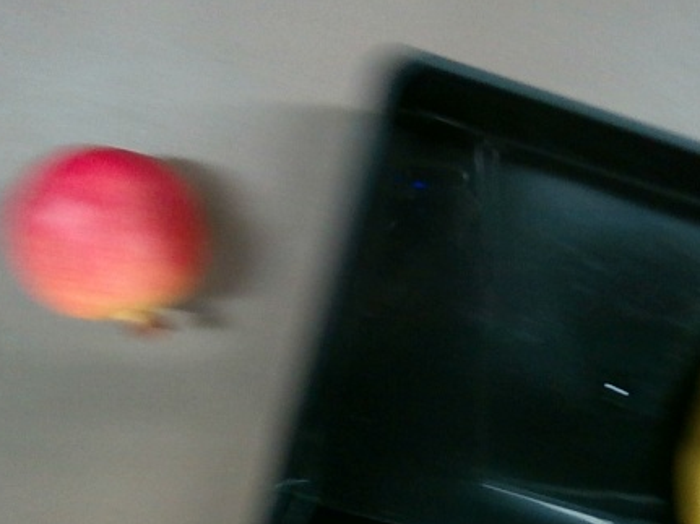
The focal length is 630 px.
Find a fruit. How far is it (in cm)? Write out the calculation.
Location: (104, 227)
Opposite edges: (89, 319), (120, 150)
Size in the image = sqrt((120 - 89)^2 + (319 - 150)^2) = 172 px
True size ≈ 7.3 cm
Depth = focal length * true size / size in the image = 630 * 7.3 / 172 = 26.7 cm
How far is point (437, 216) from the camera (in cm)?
31.9
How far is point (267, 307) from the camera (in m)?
0.331
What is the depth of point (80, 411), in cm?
34.6
